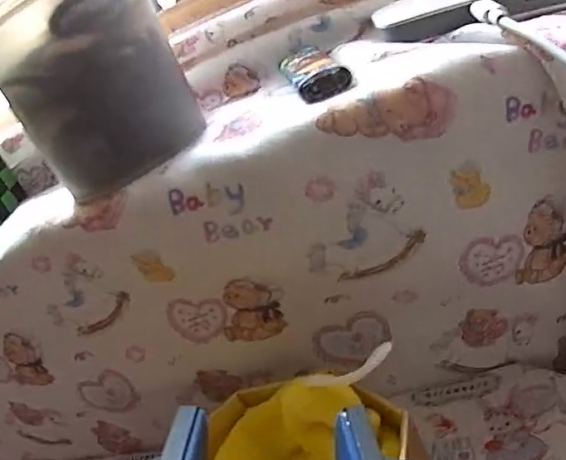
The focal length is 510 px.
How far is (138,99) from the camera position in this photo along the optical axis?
0.206 metres

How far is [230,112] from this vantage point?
23.3 centimetres

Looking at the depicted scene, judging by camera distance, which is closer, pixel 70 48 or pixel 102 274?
pixel 70 48

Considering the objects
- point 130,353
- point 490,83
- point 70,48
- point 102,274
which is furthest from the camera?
point 130,353

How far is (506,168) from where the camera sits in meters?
0.181

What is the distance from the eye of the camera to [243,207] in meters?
0.189

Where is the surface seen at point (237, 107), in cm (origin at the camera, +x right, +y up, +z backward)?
(-2.1, 5.9, -23.7)

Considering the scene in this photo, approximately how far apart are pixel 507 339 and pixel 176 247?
0.512 ft

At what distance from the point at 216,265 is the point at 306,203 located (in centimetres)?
4.7

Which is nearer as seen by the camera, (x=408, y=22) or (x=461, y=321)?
(x=408, y=22)

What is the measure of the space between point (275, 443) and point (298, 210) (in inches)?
4.10

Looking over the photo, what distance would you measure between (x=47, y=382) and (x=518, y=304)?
24.3 cm

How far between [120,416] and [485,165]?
0.731ft

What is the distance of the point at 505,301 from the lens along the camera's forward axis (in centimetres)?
20.8

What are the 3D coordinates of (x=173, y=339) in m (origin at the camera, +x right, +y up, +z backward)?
(-0.052, -0.051, -0.230)

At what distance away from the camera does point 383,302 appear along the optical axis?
0.213m

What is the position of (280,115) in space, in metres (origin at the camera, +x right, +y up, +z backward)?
(-0.001, 0.045, -0.195)

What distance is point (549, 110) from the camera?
16.8 cm

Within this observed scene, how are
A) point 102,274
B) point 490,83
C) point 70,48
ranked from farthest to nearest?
point 102,274
point 70,48
point 490,83

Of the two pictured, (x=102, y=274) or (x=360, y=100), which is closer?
(x=360, y=100)

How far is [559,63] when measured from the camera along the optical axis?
151mm

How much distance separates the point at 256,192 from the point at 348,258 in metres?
0.044

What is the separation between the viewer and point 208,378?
240 mm
